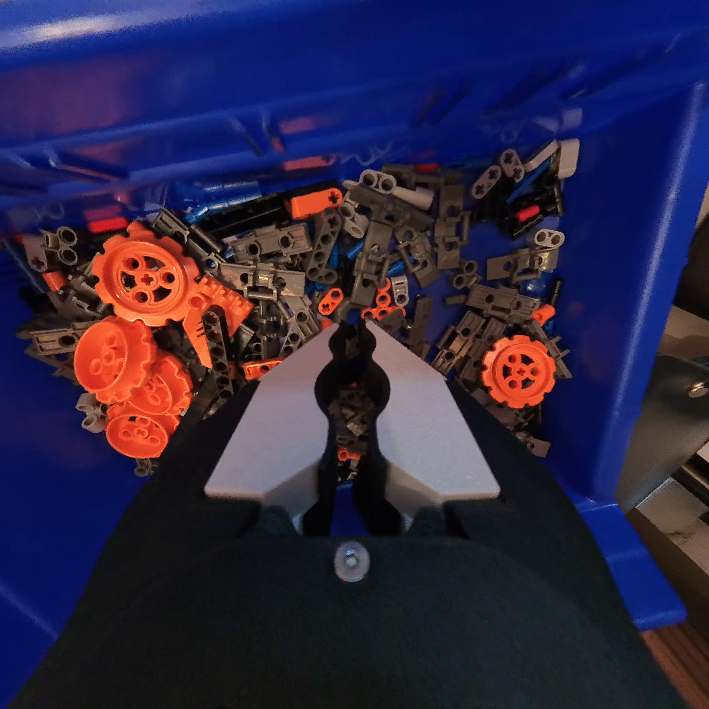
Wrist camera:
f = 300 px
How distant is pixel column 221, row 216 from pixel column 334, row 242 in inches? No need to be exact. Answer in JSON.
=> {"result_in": 2}
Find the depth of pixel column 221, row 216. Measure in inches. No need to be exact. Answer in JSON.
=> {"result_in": 5}
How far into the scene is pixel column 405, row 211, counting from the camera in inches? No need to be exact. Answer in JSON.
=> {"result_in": 5}
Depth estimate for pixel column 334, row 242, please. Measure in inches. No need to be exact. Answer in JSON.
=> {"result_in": 5}
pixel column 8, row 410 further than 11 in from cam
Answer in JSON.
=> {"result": false}
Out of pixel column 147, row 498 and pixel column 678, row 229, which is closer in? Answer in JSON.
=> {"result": "pixel column 147, row 498"}
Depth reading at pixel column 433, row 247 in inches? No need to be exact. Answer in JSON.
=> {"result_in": 6}
